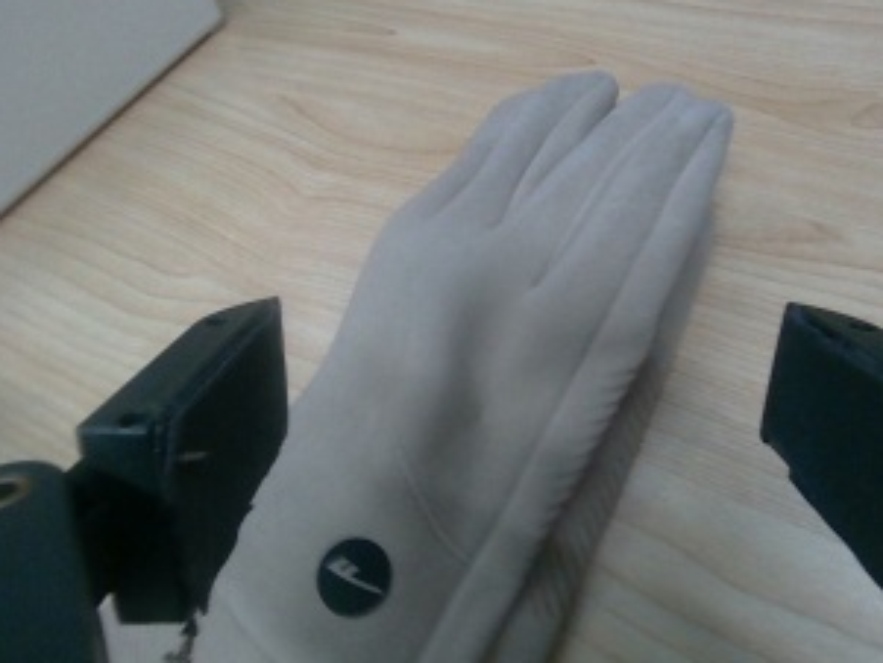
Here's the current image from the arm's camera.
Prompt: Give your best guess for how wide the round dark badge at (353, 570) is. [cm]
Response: 1.6

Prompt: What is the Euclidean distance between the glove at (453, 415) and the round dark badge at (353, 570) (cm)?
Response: 4.3

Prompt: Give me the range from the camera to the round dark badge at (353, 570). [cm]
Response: 14.2

